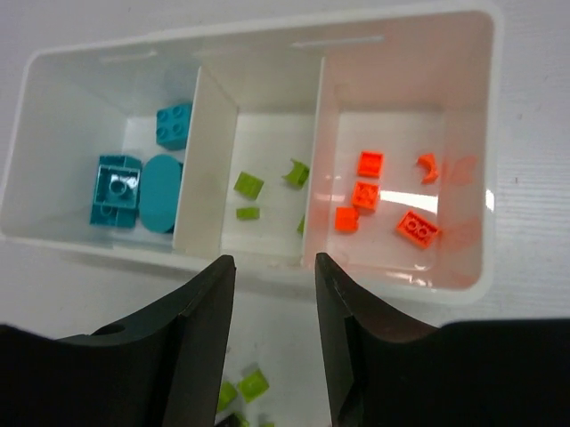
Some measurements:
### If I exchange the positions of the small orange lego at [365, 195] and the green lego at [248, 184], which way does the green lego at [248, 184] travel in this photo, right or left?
Right

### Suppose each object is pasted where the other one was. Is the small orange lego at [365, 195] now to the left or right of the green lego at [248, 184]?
Left

